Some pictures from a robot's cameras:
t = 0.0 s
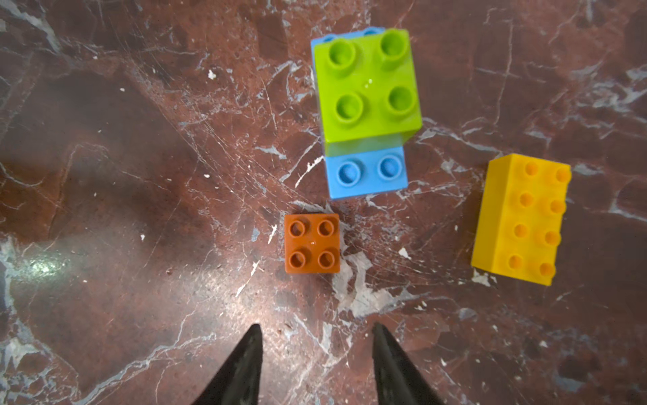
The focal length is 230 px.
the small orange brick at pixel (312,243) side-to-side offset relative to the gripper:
Left 0.3cm.
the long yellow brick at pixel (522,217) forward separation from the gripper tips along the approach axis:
4.7cm.
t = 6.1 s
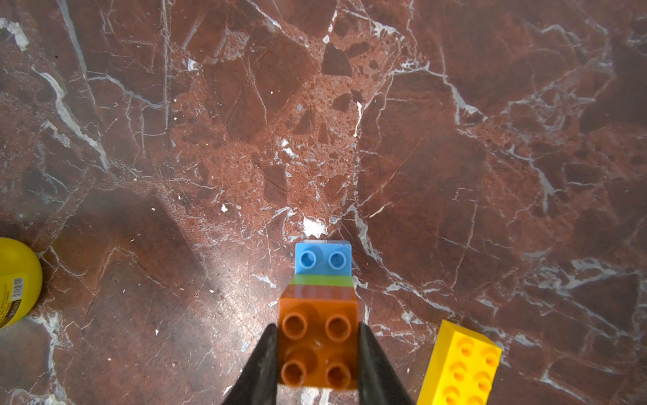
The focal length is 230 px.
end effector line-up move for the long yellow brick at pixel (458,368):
Right 9.4cm, then down 7.0cm.
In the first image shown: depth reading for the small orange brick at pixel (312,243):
13.0cm.
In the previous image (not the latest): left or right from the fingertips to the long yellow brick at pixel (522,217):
Right.
